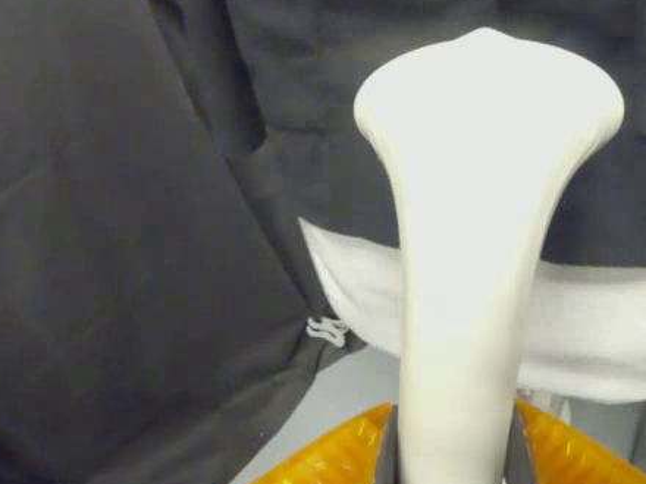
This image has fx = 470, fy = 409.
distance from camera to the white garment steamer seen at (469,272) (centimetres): 12
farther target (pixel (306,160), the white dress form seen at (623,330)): pixel (306,160)
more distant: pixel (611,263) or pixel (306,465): pixel (611,263)
